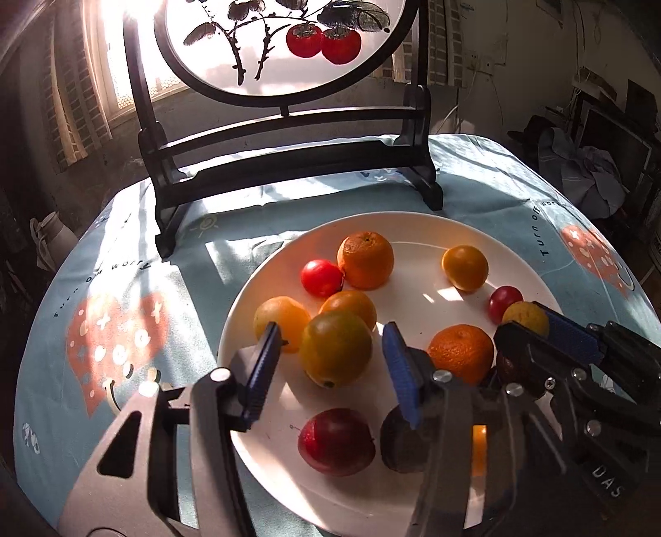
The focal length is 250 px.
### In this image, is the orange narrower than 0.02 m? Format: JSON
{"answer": false}

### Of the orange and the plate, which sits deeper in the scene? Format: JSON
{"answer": "plate"}

